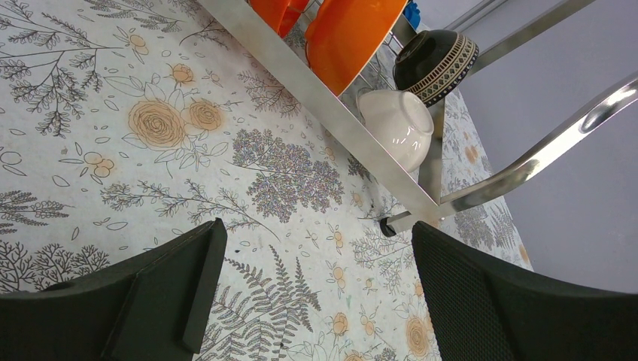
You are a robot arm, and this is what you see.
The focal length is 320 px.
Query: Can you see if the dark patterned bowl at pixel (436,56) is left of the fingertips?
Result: no
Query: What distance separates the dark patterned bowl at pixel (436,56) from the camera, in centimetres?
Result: 37.8 centimeters
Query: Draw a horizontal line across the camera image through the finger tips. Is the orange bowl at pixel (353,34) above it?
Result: yes
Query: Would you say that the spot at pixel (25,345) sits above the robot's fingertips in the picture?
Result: no
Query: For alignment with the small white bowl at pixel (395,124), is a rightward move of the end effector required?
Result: yes
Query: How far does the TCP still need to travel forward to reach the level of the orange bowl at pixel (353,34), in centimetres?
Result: 17.4 centimeters
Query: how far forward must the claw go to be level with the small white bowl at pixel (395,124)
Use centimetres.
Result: 16.5 centimeters
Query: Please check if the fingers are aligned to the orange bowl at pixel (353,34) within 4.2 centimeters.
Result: yes
